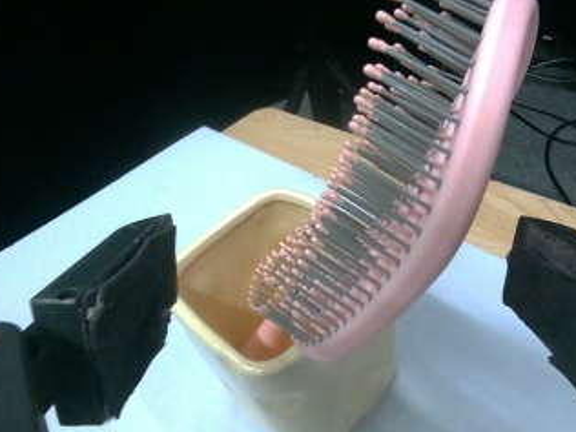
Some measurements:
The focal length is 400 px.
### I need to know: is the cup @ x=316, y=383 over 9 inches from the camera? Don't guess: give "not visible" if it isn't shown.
no

